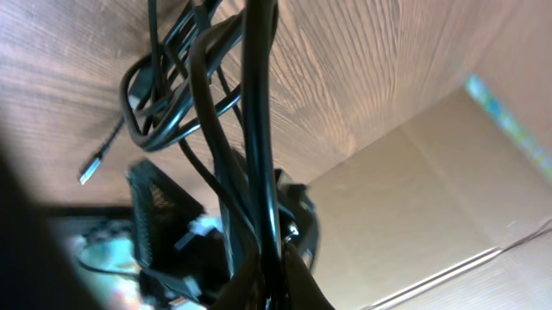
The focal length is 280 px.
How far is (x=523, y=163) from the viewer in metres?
0.775

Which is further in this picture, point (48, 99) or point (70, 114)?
point (70, 114)

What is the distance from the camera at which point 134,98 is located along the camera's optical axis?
10.02 inches

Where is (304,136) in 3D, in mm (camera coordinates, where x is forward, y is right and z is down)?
(568, 55, -38)

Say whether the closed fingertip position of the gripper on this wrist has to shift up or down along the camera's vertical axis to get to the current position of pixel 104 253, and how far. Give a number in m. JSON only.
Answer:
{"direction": "down", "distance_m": 0.120}

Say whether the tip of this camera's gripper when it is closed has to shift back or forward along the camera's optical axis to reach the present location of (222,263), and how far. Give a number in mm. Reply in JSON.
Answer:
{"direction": "forward", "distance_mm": 107}

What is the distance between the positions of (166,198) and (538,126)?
2.845 ft

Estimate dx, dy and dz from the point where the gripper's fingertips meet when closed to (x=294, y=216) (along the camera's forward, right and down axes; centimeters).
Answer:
(8.7, 1.2, 0.6)

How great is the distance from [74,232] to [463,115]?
0.998 metres

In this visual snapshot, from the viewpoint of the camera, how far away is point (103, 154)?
31.3 cm

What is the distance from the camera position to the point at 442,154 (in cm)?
85.0

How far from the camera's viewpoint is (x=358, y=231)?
0.897 metres

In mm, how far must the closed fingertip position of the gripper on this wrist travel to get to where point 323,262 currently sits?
894

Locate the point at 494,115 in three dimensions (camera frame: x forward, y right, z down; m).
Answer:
(0.818, 0.643, -0.117)

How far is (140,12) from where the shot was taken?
0.651 ft

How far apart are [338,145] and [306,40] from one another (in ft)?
1.509

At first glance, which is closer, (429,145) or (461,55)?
(461,55)

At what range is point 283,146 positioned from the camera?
561 mm

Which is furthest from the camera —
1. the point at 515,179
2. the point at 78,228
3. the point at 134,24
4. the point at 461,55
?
the point at 515,179

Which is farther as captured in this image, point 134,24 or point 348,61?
point 348,61

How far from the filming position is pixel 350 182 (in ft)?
3.049

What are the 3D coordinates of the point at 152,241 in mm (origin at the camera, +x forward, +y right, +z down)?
(212, -95, 66)

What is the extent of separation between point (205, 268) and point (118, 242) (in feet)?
1.073

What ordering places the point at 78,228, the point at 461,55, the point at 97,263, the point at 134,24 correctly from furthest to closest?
the point at 461,55, the point at 97,263, the point at 78,228, the point at 134,24

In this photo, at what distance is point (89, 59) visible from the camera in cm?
21.1

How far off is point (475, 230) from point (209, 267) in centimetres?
86.7

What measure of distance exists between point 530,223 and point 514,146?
21.3 centimetres
